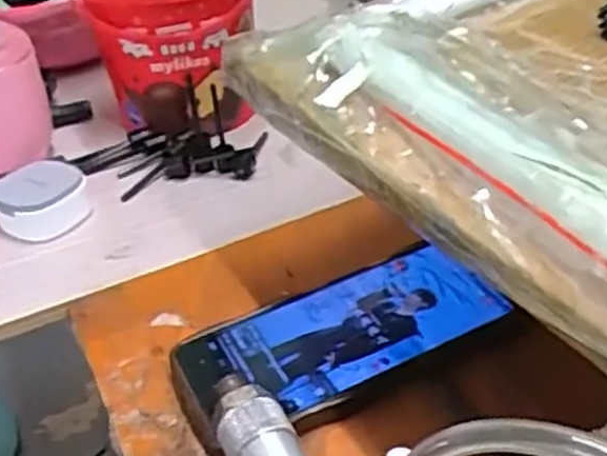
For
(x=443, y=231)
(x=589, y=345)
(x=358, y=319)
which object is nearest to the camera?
(x=589, y=345)

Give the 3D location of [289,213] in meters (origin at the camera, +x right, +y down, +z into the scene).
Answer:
(-0.009, -0.009, 0.522)

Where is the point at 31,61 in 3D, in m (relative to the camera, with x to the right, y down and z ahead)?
(-0.188, -0.115, 0.572)

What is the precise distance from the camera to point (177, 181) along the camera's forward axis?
0.57 m

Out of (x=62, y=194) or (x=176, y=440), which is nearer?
(x=176, y=440)

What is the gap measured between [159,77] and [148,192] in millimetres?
84

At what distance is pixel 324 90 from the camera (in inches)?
13.34

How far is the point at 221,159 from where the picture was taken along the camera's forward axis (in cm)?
56.1

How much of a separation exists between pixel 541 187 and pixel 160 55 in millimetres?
381

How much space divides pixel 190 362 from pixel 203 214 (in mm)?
151

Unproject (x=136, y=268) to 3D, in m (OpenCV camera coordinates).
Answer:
(-0.099, 0.024, 0.492)

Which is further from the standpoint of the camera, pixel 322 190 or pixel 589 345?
pixel 322 190

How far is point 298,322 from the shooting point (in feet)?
1.35

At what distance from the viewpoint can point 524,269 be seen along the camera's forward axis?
0.769ft

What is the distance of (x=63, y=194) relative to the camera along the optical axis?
1.718 feet

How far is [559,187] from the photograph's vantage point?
236mm

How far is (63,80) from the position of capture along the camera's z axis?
2.429 feet

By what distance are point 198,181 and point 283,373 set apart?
211 mm

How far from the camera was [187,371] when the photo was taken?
15.50 inches

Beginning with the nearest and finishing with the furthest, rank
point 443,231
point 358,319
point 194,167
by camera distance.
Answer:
1. point 443,231
2. point 358,319
3. point 194,167

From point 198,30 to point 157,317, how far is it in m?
0.22

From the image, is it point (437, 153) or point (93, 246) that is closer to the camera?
point (437, 153)

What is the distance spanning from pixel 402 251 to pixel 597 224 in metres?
0.23
